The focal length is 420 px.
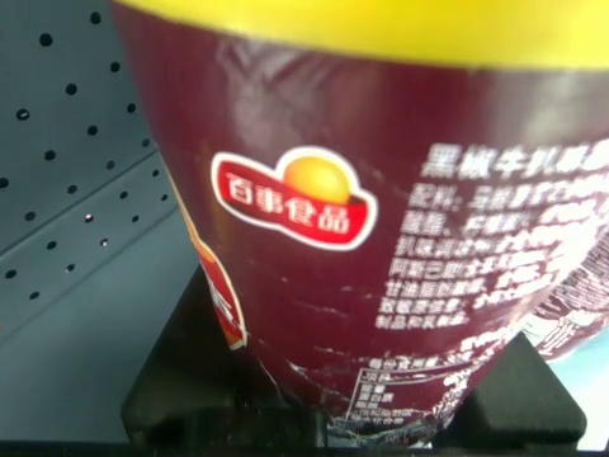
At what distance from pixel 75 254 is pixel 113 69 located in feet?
0.358

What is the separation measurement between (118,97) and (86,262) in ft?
0.338

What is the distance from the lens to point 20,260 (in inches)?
8.41

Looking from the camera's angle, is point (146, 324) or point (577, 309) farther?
point (146, 324)

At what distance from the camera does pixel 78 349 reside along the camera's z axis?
23.0cm

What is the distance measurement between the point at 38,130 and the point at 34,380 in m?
0.133

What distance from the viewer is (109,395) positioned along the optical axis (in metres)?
0.223

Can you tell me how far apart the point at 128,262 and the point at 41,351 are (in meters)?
0.070

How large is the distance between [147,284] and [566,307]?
0.737 ft

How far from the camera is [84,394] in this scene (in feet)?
0.722

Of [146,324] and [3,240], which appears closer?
[3,240]

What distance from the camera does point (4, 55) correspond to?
163 mm

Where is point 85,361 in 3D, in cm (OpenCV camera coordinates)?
(-12.3, 7.5, 22.8)

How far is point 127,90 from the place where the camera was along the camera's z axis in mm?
215

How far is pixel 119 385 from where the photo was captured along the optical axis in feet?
0.741

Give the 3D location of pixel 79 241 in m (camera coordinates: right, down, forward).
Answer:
(-0.132, 0.008, 0.237)

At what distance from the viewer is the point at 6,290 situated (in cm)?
21.5

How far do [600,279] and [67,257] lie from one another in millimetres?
262

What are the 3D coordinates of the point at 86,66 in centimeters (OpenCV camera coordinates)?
(-10.2, -7.6, 19.1)

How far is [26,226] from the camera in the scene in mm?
207
